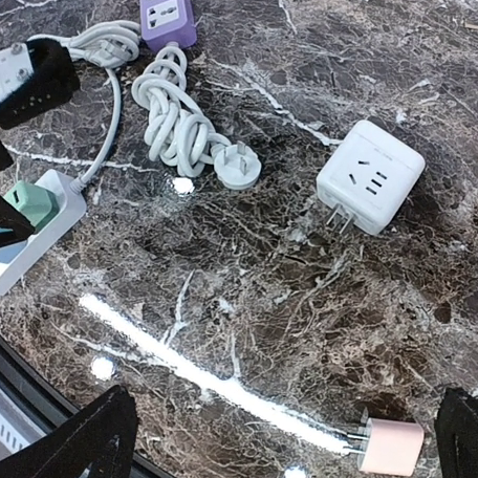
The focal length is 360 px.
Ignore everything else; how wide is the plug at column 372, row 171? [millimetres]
55 mm
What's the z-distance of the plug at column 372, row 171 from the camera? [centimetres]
22.9 cm
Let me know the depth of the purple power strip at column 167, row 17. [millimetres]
300 mm
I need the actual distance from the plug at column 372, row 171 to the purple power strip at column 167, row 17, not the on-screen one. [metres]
0.256 m
